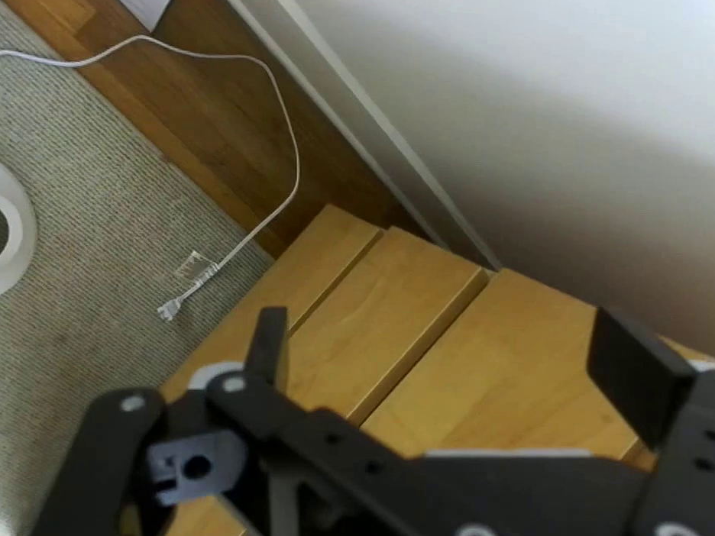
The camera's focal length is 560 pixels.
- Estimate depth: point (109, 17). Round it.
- Estimated at 33 inches.
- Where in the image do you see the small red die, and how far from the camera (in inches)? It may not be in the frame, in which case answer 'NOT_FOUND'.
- NOT_FOUND
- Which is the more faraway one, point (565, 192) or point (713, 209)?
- Looks like point (565, 192).
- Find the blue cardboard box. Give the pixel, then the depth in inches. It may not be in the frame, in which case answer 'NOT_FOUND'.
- NOT_FOUND
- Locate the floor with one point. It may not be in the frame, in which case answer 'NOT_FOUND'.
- (91, 239)
